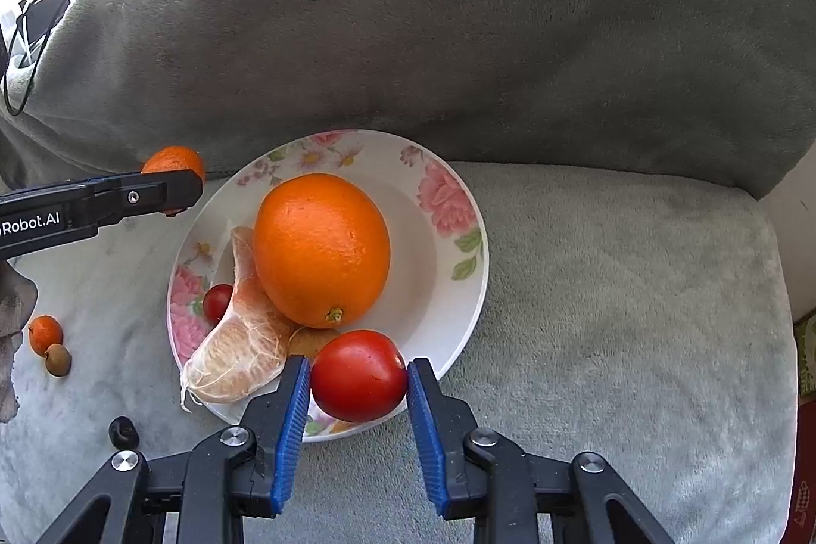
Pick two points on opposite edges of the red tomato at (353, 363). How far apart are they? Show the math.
Physical size ≈ 3.0 cm
Edges: (344, 333), (371, 420)
Apparent size = √((371 - 344)² + (420 - 333)²) = 91 px
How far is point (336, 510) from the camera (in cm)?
15.0
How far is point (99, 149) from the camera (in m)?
0.272
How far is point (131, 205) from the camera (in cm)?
13.3
